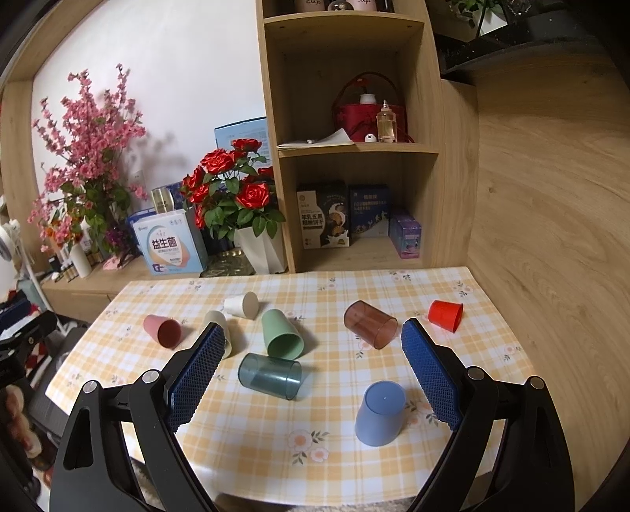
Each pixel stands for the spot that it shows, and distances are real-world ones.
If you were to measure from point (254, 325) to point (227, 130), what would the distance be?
698mm

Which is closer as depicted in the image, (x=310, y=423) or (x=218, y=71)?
(x=310, y=423)

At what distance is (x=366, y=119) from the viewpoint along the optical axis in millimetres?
648

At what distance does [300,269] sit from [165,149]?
2.759 ft

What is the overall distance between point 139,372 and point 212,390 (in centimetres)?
20.5

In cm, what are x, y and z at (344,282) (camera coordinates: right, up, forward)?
(9.2, -5.6, 66.4)

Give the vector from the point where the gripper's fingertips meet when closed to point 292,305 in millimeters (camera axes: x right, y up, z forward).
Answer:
(-47, -72, 467)

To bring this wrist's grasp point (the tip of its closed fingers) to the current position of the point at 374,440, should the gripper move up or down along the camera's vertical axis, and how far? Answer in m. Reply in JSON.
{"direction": "down", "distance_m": 0.213}

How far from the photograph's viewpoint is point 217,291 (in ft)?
2.222

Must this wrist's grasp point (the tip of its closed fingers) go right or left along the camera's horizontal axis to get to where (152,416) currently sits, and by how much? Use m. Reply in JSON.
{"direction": "left", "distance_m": 0.049}

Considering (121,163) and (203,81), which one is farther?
(121,163)

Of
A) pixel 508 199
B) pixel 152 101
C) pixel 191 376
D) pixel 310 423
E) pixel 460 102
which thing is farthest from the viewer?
pixel 152 101

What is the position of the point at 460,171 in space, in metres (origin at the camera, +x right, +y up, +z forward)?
(0.398, 0.240, 0.526)

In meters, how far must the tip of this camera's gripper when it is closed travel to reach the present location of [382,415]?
0.194

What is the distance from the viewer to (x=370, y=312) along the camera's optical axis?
0.450 metres

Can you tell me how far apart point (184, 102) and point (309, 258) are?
865 mm

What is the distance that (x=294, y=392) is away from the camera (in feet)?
1.185

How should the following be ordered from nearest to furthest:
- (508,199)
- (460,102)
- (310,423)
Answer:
(310,423) → (508,199) → (460,102)

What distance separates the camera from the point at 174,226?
0.755 meters

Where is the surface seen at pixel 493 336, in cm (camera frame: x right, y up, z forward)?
(40.3, -16.4, 40.5)

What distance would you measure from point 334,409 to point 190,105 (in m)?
1.148

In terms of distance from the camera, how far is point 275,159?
21.77 inches

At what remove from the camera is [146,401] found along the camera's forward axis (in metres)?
0.056

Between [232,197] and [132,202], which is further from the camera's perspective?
[132,202]

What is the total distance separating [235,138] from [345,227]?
0.528 meters

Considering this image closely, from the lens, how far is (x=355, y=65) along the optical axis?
65.7 cm

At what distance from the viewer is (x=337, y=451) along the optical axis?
0.275 metres
